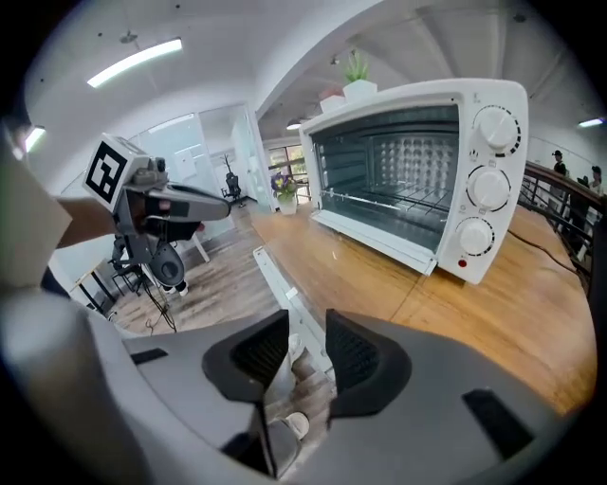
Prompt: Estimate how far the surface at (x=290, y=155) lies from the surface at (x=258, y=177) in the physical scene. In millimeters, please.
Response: Around 2802 mm.

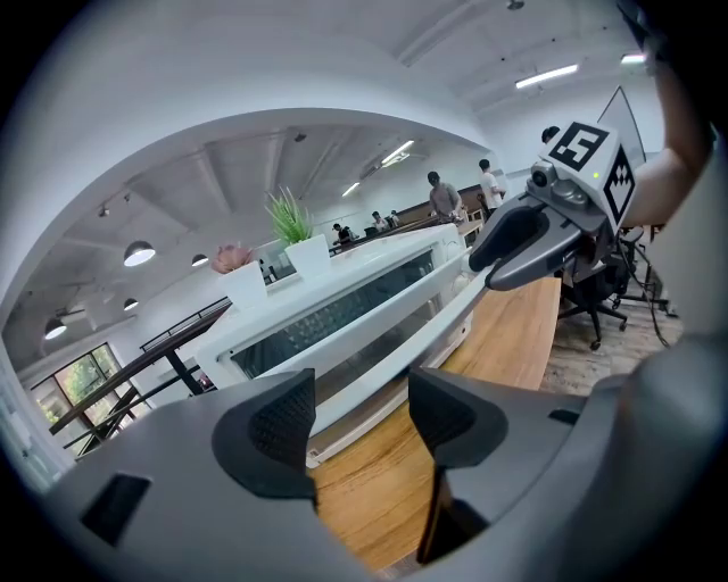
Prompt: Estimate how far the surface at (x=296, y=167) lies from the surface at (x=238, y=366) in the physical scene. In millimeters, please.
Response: Around 4859 mm.

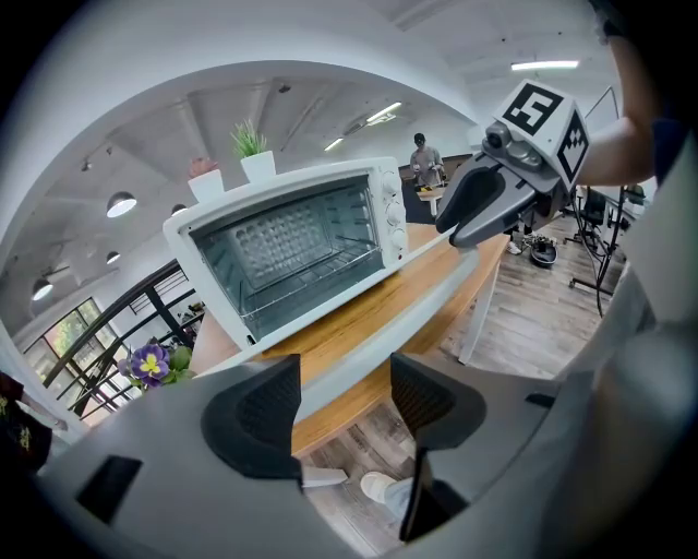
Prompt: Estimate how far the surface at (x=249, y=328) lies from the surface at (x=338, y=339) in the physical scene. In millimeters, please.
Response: Around 159 mm.

